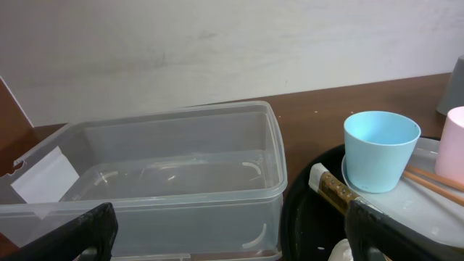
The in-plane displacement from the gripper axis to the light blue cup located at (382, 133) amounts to 0.19 meters to the right and 0.06 meters down.
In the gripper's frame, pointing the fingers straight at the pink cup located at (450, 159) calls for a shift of 0.26 meters to the right and 0.08 meters down.
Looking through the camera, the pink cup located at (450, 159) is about 0.27 meters away.
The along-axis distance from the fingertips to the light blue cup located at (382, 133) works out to 0.20 meters.
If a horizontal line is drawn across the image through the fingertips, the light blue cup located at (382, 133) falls above it.
